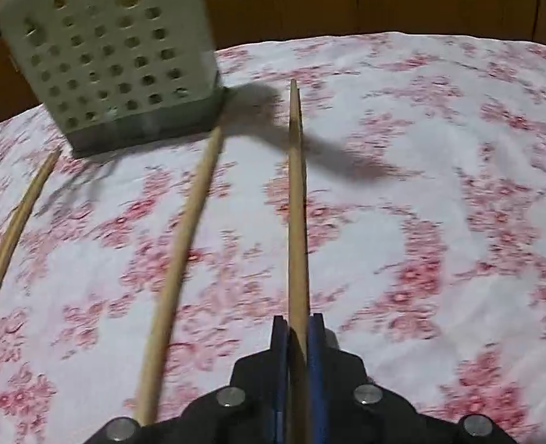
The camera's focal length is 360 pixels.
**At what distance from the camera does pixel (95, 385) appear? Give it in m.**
0.129 m

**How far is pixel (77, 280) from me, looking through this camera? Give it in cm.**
16.8 cm

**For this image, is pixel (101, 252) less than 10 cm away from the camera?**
No

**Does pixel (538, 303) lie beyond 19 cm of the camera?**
No

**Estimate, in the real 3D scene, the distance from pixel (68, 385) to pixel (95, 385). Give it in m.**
0.016 m

